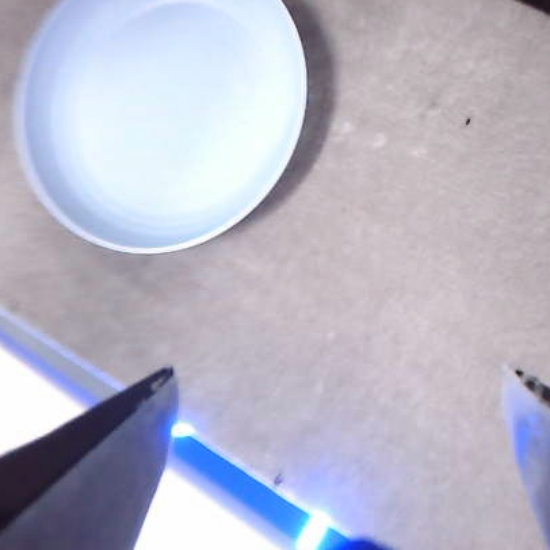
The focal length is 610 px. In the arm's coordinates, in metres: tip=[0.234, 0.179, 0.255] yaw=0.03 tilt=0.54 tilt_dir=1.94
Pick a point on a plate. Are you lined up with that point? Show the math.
Plate: pixel (161, 91)
Where the gripper would land: (426, 364)
Gap right in the image: about -0.176 m
Gap up in the image: about 0.178 m
Image right, in the arm's axes = (cos(yaw), sin(yaw)) = (cos(0.03), sin(0.03)) = (1.000, 0.030)
Image up, in the arm's axes = (-sin(yaw), cos(yaw)) = (-0.030, 1.000)
Move = gap right * image right + gap up * image up = -0.176 * (1.000, 0.030) + 0.178 * (-0.030, 1.000) = (-0.181, 0.173) m
New position = tip + move = (0.234, 0.179) + (-0.181, 0.173) = (0.053, 0.352) m
Length of the move = sqrt((-0.181)^2 + 0.173^2) = 0.250 m
Lined up (within 0.02 m)? 0.250 >= 0.02, so no
